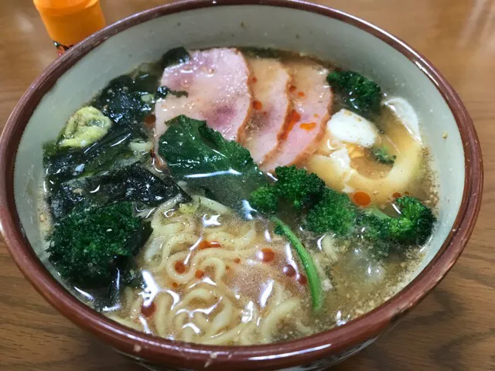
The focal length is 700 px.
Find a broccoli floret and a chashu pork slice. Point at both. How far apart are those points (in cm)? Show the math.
Broccoli floret: at (96, 243), depth ≈ 26.8 cm
Chashu pork slice: at (303, 114), depth ≈ 33.0 cm
Gap in the image plane ≈ 10.2 cm
Depth gap = 33.0 - 26.8 = 6.2 cm
Total distance = √(gap in the image plane² + depth gap²) = √(10.2² + 6.2²) = 11.9 cm
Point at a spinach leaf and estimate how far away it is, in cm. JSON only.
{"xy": [210, 161], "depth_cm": 31.0}
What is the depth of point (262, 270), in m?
0.28
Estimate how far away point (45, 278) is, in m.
0.24
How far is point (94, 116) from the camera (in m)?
0.32
